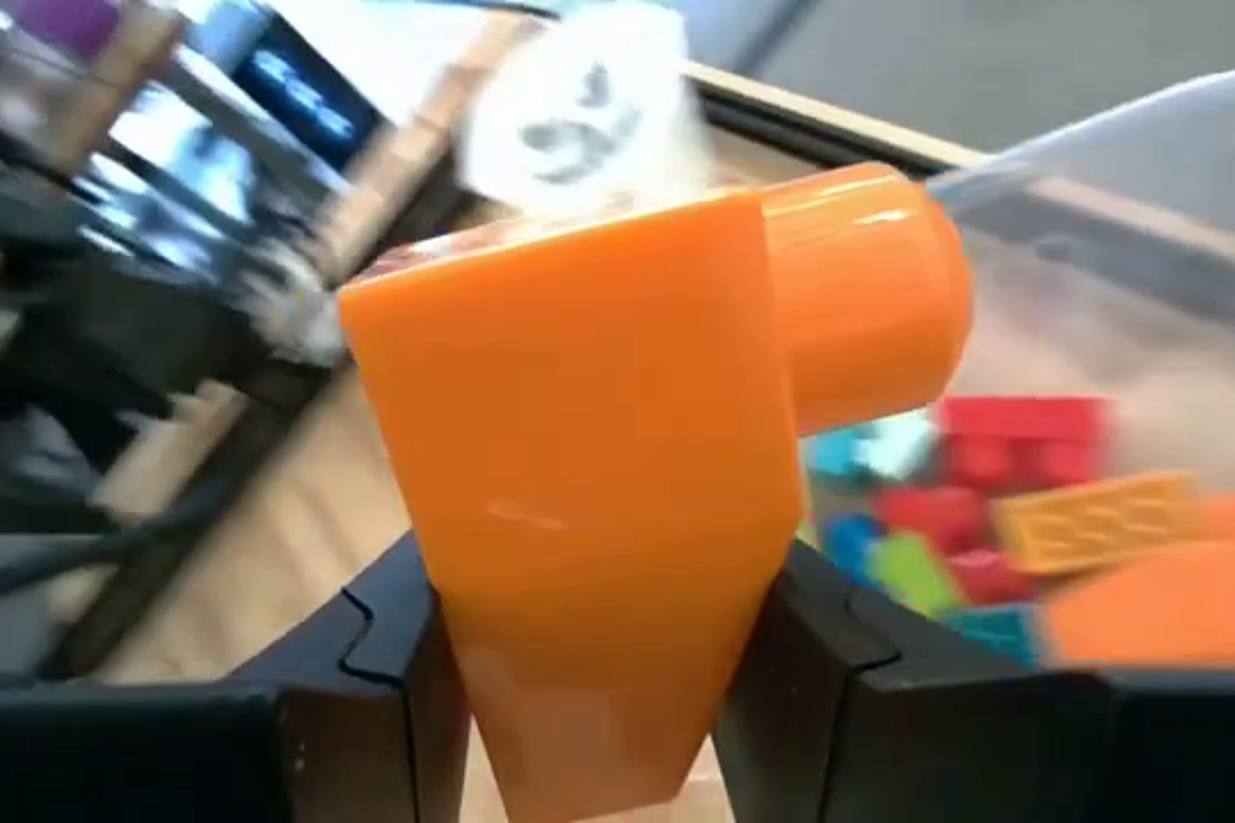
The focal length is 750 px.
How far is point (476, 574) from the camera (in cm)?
7.9
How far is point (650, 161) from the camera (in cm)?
41.8
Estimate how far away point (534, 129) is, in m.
0.474
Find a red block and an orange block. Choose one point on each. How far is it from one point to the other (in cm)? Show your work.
Red block: at (938, 513), depth ≈ 33.3 cm
Orange block: at (1080, 526), depth ≈ 30.6 cm
Difference in the image plane ≈ 4.4 cm
Depth difference = 33.3 - 30.6 = 2.7 cm
Distance = √(difference in the image plane² + depth difference²) = √(4.4² + 2.7²) = 5.2 cm
